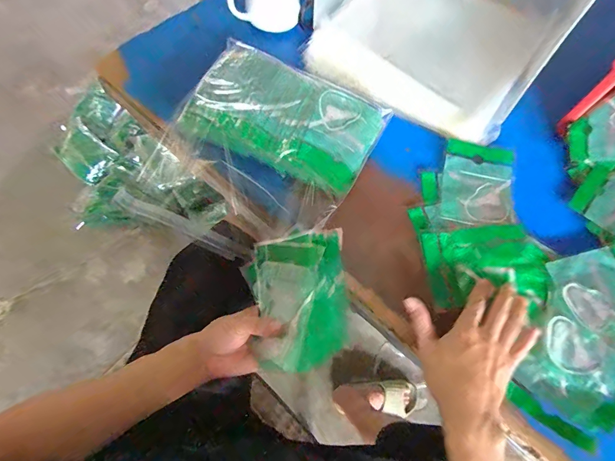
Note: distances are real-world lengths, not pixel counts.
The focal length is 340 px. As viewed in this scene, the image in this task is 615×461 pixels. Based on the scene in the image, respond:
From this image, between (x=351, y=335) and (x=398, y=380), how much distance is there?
7.81 inches

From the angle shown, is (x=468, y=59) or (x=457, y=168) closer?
(x=457, y=168)

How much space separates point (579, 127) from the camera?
503mm

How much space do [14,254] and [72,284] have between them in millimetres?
256

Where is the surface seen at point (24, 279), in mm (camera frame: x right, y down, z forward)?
(-924, 160, 1191)

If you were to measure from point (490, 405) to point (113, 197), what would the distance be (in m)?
1.229

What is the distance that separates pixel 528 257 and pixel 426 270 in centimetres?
13.8

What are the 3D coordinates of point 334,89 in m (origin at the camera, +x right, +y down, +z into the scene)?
(0.039, -0.200, 0.487)

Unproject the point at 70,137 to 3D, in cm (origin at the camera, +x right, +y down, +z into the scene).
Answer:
(-87.3, -34.4, 133.4)

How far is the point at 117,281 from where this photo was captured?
1.159m

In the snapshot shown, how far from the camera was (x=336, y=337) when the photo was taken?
0.381m

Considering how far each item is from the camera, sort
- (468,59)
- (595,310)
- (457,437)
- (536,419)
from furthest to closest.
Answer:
(468,59), (595,310), (536,419), (457,437)

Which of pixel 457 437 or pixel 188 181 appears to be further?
pixel 188 181

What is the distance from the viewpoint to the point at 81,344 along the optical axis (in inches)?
43.34

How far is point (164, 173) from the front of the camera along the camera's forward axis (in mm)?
1125

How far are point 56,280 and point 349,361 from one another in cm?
98.9

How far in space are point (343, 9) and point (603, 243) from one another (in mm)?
557

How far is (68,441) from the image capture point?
0.346 metres

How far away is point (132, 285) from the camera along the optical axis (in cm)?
120.6

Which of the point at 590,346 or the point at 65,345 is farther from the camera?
the point at 65,345

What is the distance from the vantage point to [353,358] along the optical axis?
3.521 feet

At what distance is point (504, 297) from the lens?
40.8cm

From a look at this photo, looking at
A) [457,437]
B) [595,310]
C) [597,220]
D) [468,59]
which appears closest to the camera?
[457,437]
